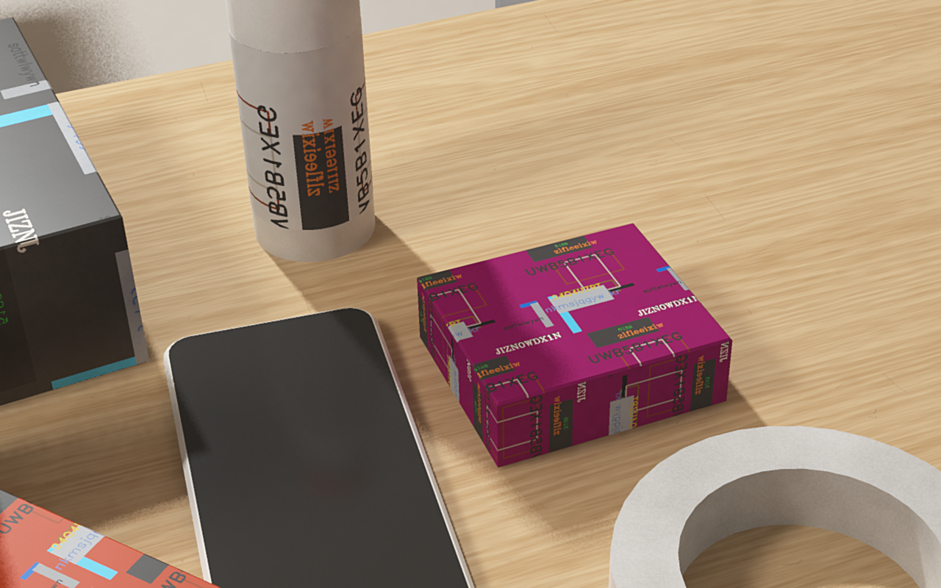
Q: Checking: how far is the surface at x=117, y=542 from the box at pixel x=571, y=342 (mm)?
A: approximately 177 mm
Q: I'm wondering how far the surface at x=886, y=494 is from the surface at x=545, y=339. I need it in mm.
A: approximately 120 mm
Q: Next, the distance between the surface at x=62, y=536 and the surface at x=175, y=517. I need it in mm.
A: approximately 96 mm
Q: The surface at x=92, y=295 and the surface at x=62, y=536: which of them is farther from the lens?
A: the surface at x=92, y=295
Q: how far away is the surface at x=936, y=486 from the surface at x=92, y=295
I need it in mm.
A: approximately 280 mm
